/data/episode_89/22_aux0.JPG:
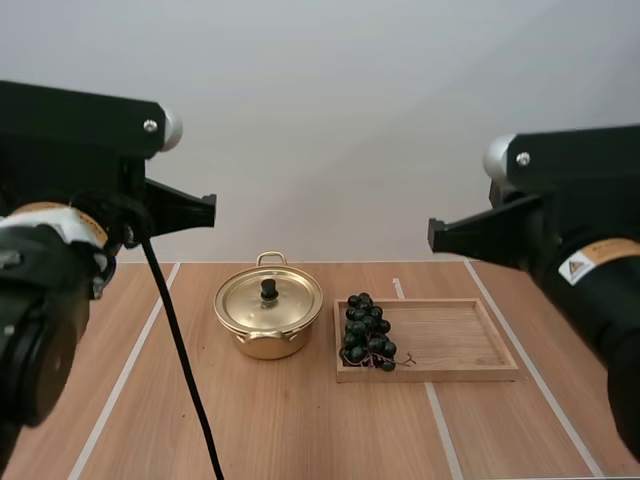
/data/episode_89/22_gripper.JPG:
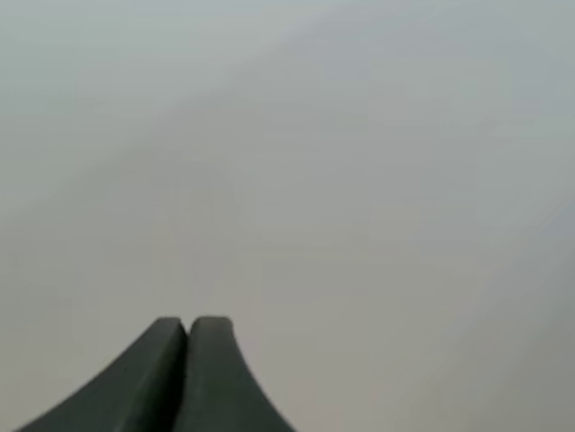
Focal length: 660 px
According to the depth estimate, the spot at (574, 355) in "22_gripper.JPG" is 54.8 cm from the camera.
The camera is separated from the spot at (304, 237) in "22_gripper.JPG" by 49.3 cm.
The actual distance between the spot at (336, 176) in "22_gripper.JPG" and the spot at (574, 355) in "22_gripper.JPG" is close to 25.4 cm.
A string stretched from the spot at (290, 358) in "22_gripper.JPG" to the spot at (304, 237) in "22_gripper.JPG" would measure 10.7 cm.
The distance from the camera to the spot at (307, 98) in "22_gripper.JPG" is 45.3 cm.
